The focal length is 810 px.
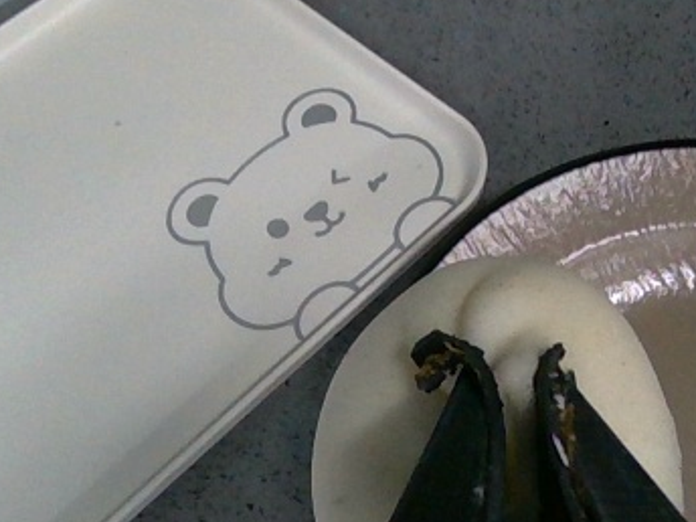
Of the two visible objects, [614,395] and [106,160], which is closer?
[614,395]

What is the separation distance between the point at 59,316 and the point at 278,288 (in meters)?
0.095

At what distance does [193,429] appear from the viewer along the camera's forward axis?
31.4 cm

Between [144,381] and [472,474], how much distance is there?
0.270 m

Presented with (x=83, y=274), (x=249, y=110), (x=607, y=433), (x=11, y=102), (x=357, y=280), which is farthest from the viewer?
(x=11, y=102)

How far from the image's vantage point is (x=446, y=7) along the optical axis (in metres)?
0.409

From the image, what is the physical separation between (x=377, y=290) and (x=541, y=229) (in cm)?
7.7

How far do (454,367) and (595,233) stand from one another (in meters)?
0.195

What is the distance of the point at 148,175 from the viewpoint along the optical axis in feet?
1.286

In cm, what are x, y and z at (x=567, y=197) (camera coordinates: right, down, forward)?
(7.8, -2.3, 27.9)

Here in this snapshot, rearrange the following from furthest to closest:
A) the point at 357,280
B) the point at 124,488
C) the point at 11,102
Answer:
the point at 11,102
the point at 357,280
the point at 124,488

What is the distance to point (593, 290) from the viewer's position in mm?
110

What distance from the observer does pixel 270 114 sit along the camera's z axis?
396 mm

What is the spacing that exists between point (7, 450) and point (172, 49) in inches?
8.55

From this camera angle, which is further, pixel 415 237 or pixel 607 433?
pixel 415 237

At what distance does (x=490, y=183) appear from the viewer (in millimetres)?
348

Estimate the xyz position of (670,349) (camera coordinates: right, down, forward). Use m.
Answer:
(0.110, 0.030, 0.267)

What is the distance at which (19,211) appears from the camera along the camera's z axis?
0.396 metres

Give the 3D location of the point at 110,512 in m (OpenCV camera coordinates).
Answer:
(-0.084, 0.089, 0.301)

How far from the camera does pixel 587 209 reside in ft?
0.914

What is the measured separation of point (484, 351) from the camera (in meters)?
0.100

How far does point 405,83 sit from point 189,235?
0.120 m

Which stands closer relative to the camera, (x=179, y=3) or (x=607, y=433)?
(x=607, y=433)
